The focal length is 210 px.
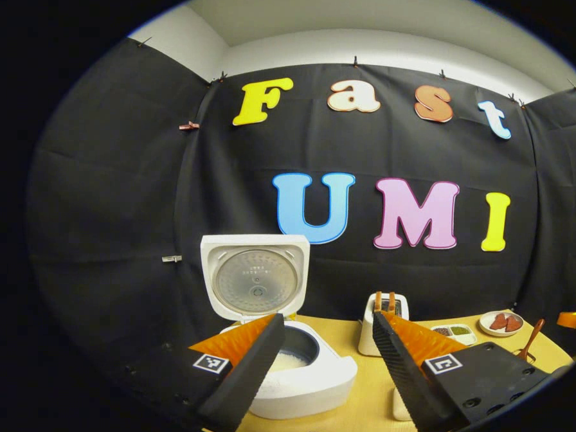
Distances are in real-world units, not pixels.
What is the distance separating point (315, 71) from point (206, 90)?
2.185 feet

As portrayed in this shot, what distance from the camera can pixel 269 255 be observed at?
436 mm

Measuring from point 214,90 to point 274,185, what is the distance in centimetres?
83.0

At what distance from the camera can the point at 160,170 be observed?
82.7cm

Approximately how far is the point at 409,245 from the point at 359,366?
52.7cm

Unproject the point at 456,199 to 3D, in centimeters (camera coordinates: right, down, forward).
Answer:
(65.5, -8.1, 61.1)

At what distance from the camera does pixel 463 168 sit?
1.957ft

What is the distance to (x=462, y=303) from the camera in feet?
1.870

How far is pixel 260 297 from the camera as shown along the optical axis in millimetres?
455

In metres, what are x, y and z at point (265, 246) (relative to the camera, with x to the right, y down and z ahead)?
(-0.049, 0.072, 0.427)

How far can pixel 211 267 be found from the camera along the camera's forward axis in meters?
0.401

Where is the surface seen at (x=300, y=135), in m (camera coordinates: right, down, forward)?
(0.041, -0.389, 0.814)

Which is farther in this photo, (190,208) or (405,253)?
(190,208)

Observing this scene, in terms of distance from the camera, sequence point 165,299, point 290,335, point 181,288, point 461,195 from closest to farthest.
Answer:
1. point 290,335
2. point 461,195
3. point 165,299
4. point 181,288

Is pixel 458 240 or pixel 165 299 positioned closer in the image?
pixel 458 240

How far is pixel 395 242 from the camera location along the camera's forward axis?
0.694 m

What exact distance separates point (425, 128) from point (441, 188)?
1.005 ft

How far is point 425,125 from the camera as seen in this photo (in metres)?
0.652

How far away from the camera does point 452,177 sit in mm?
616

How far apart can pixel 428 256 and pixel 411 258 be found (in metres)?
0.075

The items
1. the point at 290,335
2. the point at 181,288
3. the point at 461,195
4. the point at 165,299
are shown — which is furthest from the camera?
the point at 181,288

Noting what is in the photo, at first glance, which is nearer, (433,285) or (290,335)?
(290,335)

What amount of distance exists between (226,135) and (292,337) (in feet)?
3.229
